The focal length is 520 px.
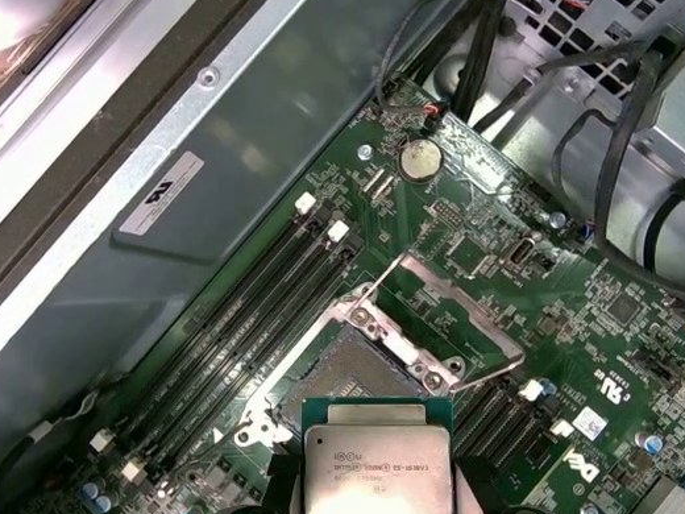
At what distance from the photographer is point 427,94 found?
263 mm

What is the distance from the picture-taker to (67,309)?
0.512ft

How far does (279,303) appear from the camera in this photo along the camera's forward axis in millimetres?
258

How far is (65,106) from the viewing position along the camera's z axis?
0.292m

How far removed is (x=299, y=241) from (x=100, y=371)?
0.112 m

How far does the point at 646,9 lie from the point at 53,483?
345mm

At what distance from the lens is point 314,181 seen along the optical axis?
0.861 ft

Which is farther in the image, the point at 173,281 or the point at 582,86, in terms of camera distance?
the point at 582,86

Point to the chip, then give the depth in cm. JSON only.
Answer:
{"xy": [377, 489], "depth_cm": 14.2}

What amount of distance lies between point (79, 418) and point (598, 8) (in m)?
0.303

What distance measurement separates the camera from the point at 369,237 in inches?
10.26

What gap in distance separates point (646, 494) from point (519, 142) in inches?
7.23

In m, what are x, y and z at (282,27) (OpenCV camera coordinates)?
(-0.014, -0.052, 0.117)

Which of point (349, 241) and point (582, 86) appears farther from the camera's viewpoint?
point (582, 86)

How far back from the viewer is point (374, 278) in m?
0.258

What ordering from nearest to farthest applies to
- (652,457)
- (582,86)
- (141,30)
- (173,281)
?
(173,281) → (652,457) → (582,86) → (141,30)

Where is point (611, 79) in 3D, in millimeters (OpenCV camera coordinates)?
(133, -88, 256)

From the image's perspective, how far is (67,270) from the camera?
115 mm
